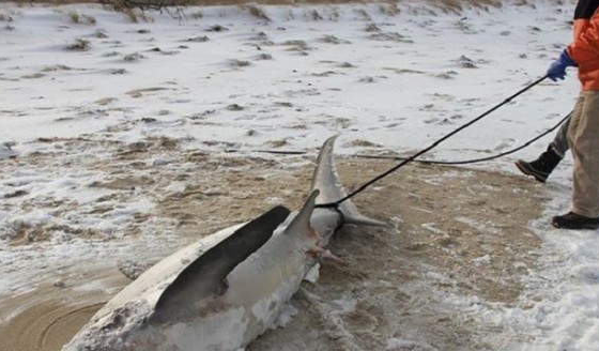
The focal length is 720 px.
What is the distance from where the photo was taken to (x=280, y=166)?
17.4 feet

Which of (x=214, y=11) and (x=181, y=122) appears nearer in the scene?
(x=181, y=122)

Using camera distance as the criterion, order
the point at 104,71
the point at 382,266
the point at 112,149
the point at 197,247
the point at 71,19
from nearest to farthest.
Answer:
the point at 197,247 < the point at 382,266 < the point at 112,149 < the point at 104,71 < the point at 71,19

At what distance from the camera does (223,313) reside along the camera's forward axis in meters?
2.73

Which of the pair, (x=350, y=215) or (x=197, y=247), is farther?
(x=350, y=215)

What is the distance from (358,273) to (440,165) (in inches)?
79.5

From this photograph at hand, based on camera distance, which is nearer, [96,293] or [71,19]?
[96,293]

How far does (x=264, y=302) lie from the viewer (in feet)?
9.82

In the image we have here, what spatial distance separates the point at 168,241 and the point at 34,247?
0.70 meters

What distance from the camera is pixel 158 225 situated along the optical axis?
4149 millimetres

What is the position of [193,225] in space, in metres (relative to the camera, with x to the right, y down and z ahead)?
(-0.61, 0.29, 4.15)

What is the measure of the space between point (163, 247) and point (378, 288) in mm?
1181

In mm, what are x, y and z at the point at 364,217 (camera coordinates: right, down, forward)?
(369, 241, 4110)

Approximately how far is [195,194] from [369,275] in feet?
5.01

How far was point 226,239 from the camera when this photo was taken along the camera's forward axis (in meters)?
2.65

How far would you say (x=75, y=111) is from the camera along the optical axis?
22.7ft

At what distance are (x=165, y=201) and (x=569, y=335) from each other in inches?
99.6

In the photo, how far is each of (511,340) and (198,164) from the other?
9.52 feet

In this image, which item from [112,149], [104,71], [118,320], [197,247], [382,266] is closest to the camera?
[118,320]

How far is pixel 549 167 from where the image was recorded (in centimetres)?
500

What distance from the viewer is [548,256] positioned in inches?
152

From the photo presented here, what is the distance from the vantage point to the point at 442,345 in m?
3.01

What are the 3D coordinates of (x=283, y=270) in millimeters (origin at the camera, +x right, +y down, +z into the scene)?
(-69, 419, 3193)
